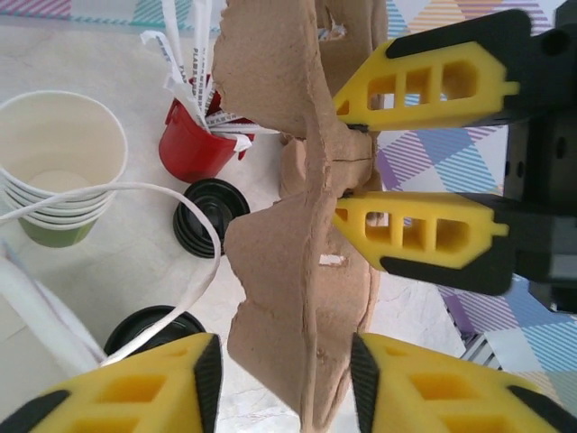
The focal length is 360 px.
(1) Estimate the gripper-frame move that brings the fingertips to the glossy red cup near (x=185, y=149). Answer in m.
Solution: left 0.120 metres; down 0.042 metres; forward 0.358 metres
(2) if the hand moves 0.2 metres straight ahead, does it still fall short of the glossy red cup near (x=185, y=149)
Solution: yes
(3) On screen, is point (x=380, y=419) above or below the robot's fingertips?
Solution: below
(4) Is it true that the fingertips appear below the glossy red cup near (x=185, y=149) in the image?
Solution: yes
